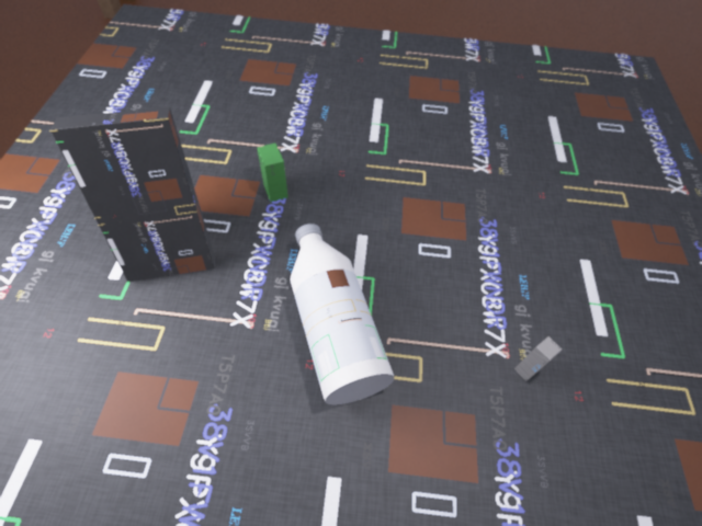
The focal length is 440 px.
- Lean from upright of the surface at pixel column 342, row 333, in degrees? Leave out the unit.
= 83
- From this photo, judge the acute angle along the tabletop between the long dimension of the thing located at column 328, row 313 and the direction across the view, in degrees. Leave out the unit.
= 72
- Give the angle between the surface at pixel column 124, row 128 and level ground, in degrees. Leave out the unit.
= 75
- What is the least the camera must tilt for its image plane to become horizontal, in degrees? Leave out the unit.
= 34
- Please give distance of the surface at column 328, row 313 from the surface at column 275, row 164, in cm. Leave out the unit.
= 21.6
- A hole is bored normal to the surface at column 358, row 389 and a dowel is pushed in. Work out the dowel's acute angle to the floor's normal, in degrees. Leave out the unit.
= 90
